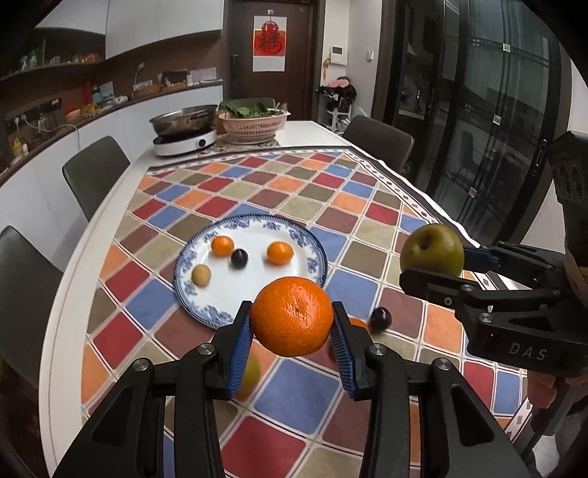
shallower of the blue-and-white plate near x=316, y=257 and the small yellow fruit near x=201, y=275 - The small yellow fruit.
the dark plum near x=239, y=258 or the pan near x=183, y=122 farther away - The pan.
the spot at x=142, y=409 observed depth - 4.3 cm.
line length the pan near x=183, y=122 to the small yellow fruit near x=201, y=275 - 59.8 cm.
